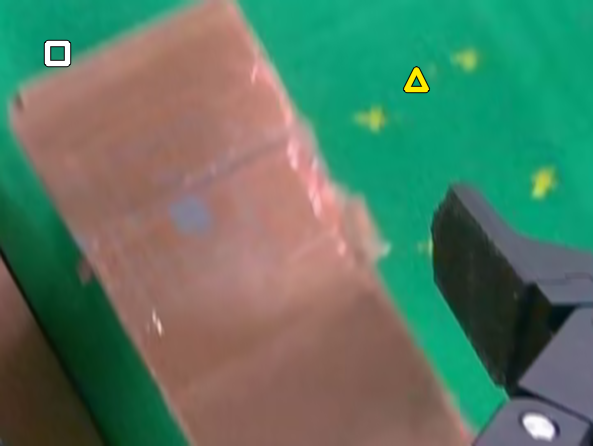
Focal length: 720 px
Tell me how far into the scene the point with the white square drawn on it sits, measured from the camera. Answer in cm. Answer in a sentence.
The point with the white square drawn on it lies at roughly 33.9 centimetres from the camera.

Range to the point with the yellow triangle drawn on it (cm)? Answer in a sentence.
The z-distance from the camera to the point with the yellow triangle drawn on it is 38.9 centimetres.

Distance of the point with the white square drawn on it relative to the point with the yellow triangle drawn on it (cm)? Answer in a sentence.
distance from the point with the yellow triangle drawn on it to the point with the white square drawn on it is roughly 18.7 centimetres

